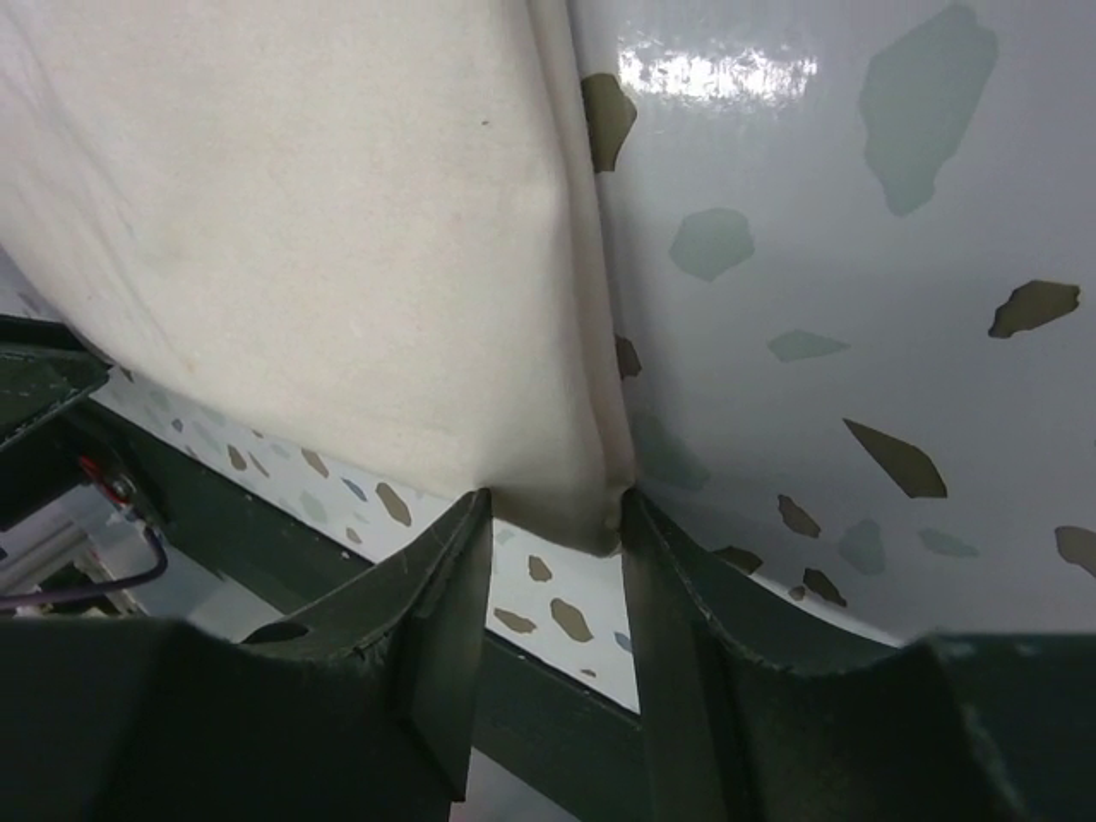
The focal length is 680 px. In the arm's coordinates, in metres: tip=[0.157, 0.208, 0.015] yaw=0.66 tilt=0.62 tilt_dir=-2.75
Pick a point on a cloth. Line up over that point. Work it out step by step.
Cloth: pixel (314, 213)
Where the gripper would land: (555, 502)
Offset right in the image ≈ -0.054 m
Offset up in the image ≈ 0.056 m
Image right, in the arm's axes = (cos(yaw), sin(yaw)) = (cos(0.66), sin(0.66)) = (0.790, 0.613)
Image up, in the arm's axes = (-sin(yaw), cos(yaw)) = (-0.613, 0.790)
Move = offset right × image right + offset up × image up = -0.054 × (0.790, 0.613) + 0.056 × (-0.613, 0.790) = (-0.077, 0.011) m
New position = tip + move = (0.157, 0.208) + (-0.077, 0.011) = (0.080, 0.219) m
Length of the move = √((-0.077)² + 0.011²) = 0.078 m
Lined up before moving (within 0.02 m)? 0.078 ≥ 0.02, so no
